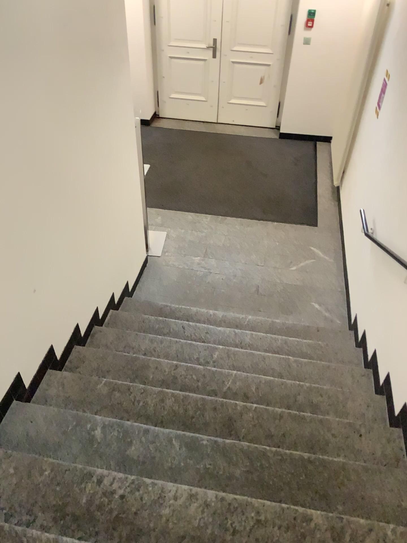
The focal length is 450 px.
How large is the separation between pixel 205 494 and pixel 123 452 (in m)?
0.46

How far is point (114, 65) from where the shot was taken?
290 centimetres

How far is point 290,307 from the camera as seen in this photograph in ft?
12.9

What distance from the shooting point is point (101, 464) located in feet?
6.34

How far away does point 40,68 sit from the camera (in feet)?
6.64

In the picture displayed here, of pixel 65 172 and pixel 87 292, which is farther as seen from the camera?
pixel 87 292

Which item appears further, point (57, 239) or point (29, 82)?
point (57, 239)

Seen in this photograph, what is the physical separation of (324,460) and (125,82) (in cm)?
258

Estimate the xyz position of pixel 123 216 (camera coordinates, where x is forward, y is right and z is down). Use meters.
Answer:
(3.51, -0.62, -0.39)

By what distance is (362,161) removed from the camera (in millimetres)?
3836

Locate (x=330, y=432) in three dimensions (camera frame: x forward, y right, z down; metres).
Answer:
(2.24, 0.64, 0.83)

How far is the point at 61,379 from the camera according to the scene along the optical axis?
2.49 meters

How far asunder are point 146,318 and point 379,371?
1.69 m

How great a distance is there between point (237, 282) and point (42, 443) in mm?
2548

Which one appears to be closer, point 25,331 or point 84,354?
point 25,331

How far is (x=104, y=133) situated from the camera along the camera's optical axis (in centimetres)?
290

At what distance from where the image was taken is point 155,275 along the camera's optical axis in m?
4.24

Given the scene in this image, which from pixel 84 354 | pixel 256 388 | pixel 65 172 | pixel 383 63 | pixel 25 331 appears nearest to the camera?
pixel 25 331

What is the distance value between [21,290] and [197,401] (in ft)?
3.52

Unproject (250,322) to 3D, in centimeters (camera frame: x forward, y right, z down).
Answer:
(363, 38, 46)

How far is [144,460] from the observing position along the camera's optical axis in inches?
77.7

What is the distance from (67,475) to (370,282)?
7.79 feet

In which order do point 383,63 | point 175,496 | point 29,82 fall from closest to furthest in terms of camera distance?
point 175,496 → point 29,82 → point 383,63
